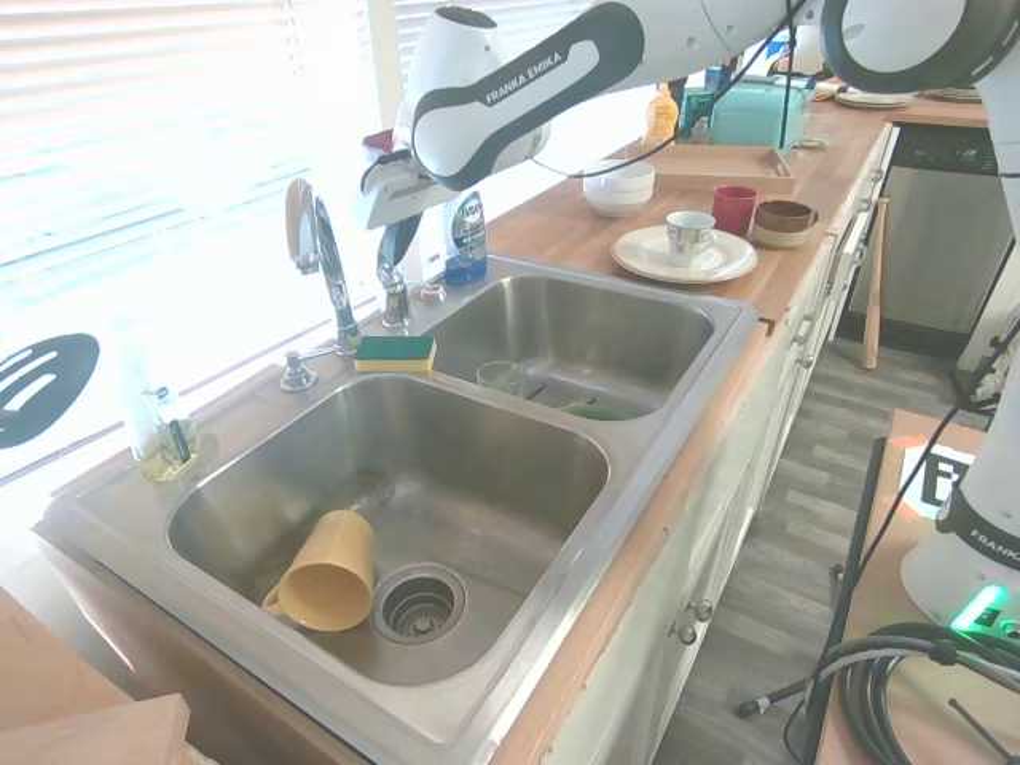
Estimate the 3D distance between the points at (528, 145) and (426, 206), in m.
0.208
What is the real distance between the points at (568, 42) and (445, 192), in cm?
35.2
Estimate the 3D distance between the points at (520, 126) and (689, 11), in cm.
17.0
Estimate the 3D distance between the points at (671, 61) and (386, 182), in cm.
34.8
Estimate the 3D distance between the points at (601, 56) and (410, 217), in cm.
38.2
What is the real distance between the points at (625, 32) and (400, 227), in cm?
41.3
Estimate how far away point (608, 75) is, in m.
0.546
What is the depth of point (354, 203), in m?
0.761
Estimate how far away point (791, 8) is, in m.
0.507
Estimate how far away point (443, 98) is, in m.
0.611
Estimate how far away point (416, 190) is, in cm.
80.9
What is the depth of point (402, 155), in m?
0.755
